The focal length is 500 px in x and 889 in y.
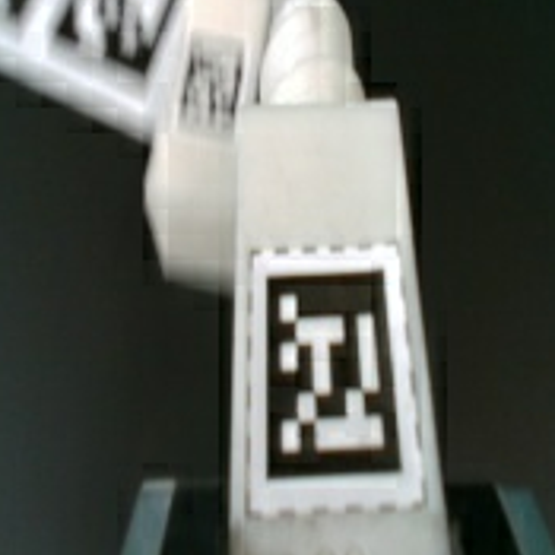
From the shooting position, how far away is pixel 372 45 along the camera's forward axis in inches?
8.54

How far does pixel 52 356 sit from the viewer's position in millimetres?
180

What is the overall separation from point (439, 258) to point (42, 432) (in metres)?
0.144

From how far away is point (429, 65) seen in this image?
21.4cm

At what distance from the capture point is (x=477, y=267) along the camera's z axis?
186mm

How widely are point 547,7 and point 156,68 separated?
17.5 cm

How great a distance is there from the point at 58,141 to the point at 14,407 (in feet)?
0.207

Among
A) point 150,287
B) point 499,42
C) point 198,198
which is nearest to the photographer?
point 198,198

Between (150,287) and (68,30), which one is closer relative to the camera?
(150,287)

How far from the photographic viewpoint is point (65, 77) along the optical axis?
0.213m

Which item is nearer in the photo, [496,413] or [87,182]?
[496,413]

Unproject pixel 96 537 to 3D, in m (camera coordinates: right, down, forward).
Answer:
(-0.057, 0.046, 0.163)

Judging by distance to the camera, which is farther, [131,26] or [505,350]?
[131,26]

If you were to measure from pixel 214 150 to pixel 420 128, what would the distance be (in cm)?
8.9

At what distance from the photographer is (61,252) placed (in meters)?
0.191

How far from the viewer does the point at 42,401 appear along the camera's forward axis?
17.6cm

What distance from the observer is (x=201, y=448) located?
0.170 m

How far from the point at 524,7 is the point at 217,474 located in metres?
0.178

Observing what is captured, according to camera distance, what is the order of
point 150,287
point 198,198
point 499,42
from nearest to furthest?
point 198,198 → point 150,287 → point 499,42

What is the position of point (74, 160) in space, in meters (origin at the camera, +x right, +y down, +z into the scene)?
(-0.080, -0.026, 0.203)

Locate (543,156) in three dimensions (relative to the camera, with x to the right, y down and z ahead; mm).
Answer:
(109, -28, 200)

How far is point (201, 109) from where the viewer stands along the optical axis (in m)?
0.171

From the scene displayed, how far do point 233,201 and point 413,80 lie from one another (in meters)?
0.095
